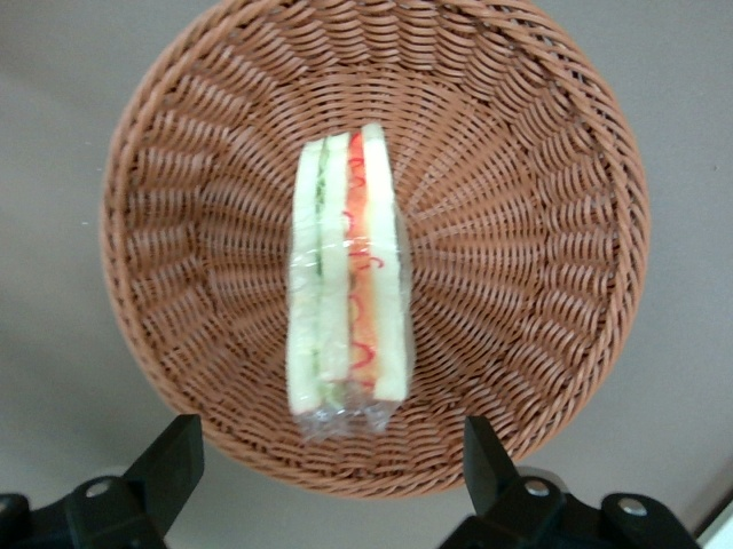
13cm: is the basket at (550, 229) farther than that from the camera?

yes

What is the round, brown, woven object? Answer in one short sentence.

It is a wicker basket.

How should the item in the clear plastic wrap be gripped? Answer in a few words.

Gently, without squashing it

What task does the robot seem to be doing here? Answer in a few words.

Moving food into or out of a container

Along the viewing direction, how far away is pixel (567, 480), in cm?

32.3

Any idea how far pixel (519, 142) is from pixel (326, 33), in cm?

12.3

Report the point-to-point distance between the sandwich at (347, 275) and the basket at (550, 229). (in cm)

14.2

